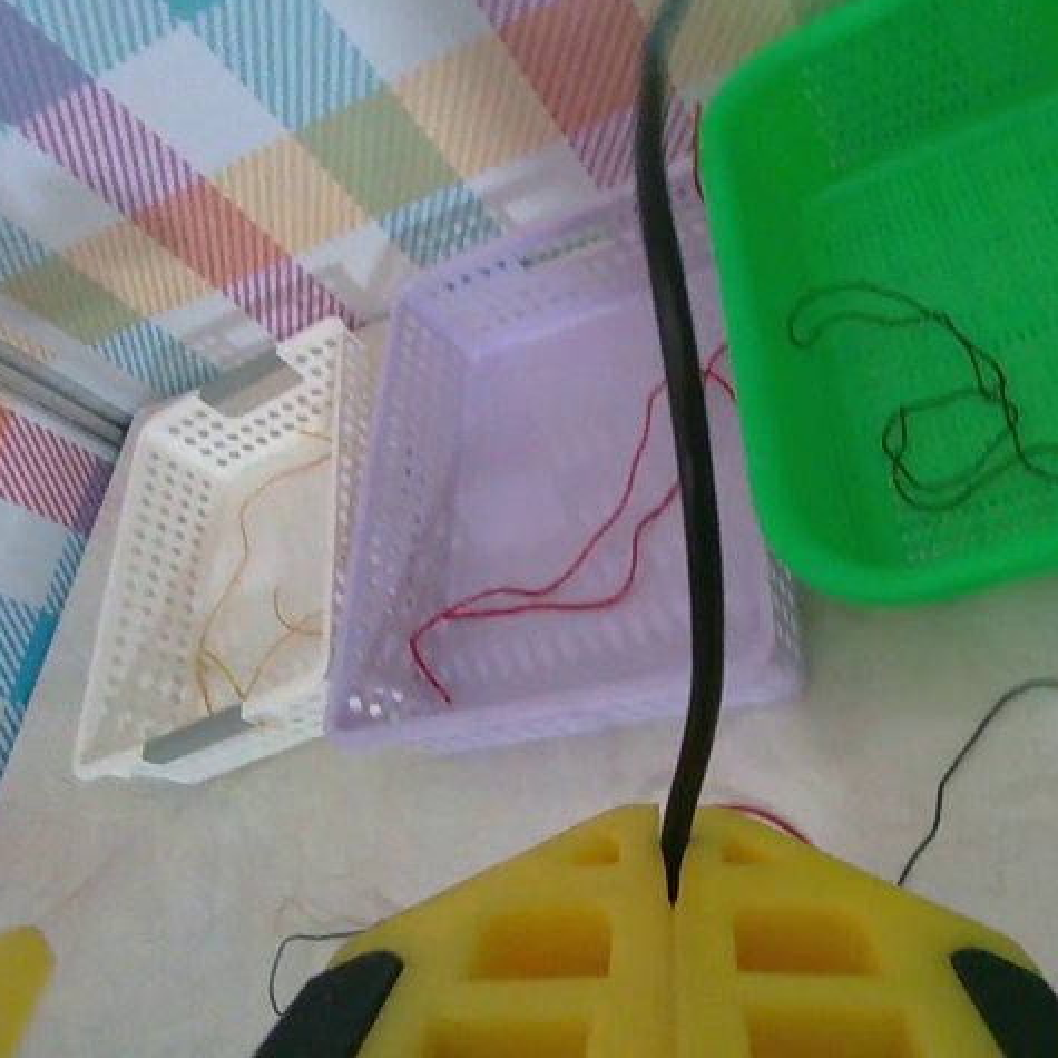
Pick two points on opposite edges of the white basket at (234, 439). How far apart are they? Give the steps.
Real span: about 30.7 cm
Edge pixels: (192, 780), (250, 363)
Span in the image = sqrt((250 - 192)^2 + (780 - 363)^2) = 421 px
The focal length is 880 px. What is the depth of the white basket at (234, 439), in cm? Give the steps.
Distance = focal length * real span / span in the image = 880 * 30.7 / 421 = 64.2 cm
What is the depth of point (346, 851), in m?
0.53
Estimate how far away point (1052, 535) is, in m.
0.32
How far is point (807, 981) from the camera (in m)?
0.06
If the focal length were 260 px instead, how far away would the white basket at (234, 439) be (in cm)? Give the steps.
Distance = focal length * real span / span in the image = 260 * 30.7 / 421 = 19.0 cm
